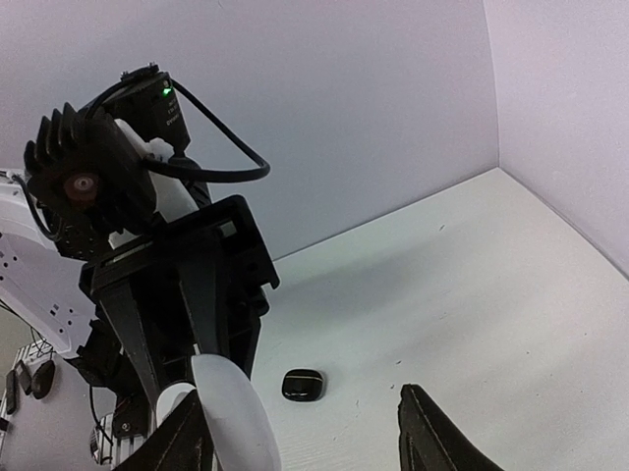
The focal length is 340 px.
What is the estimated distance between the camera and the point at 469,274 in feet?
1.530

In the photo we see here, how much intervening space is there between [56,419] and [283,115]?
731 mm

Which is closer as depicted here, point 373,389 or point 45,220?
point 45,220

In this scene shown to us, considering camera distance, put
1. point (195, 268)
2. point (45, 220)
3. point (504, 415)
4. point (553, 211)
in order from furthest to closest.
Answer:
1. point (553, 211)
2. point (504, 415)
3. point (45, 220)
4. point (195, 268)

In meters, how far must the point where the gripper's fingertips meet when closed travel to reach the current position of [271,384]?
0.388

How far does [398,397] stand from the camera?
0.371 meters

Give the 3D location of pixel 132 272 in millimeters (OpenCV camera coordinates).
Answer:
(-83, 17, 145)

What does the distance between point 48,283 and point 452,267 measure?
2.540 feet

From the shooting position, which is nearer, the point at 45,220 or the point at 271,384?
the point at 45,220

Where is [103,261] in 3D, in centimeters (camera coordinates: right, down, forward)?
(-10.6, 1.3, 15.4)

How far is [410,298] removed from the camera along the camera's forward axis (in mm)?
475

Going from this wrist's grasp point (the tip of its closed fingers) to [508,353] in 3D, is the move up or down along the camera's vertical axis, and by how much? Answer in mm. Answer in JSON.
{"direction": "down", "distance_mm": 95}

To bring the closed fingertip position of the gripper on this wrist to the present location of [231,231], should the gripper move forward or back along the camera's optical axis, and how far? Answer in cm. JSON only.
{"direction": "forward", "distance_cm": 7.6}

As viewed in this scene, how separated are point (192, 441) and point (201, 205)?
6.07 inches

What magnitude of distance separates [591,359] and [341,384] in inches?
12.99

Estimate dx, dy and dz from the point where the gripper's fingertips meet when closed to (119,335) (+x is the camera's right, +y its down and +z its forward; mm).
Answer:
(-82, -9, 35)

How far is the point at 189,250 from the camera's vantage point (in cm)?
15.2

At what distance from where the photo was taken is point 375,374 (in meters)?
0.406

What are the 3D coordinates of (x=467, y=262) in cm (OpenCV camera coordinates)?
(24.7, 4.1, 48.3)

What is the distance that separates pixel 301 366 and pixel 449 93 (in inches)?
19.80

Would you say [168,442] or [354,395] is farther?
[354,395]

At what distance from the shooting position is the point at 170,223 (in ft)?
0.539

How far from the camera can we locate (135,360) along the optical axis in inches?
4.79

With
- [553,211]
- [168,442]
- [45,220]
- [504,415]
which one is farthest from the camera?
[553,211]

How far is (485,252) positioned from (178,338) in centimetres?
47.5

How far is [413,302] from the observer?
0.468m

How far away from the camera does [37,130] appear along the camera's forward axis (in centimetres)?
39.8
